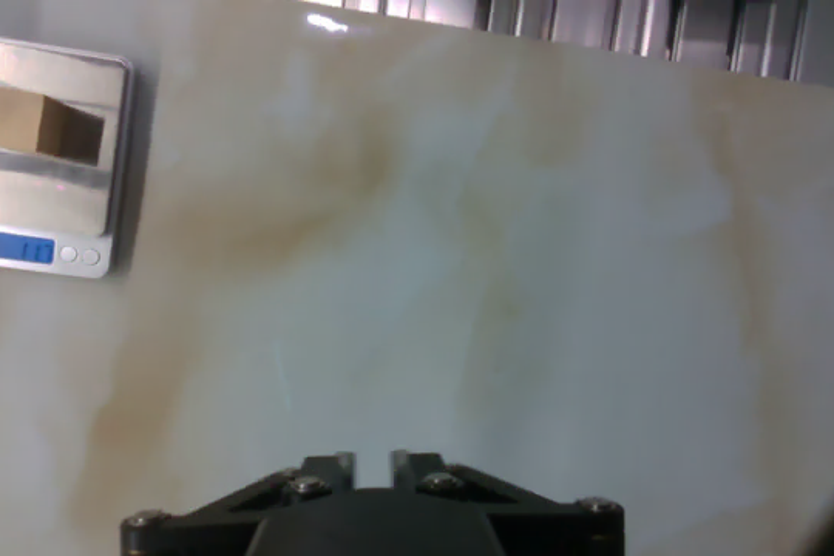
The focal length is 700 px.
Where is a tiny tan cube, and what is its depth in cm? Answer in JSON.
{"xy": [30, 124], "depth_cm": 35.5}
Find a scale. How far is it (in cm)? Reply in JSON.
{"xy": [19, 207], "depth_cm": 39.0}
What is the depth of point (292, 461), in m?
0.422
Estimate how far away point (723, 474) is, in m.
0.445
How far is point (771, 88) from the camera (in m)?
0.435
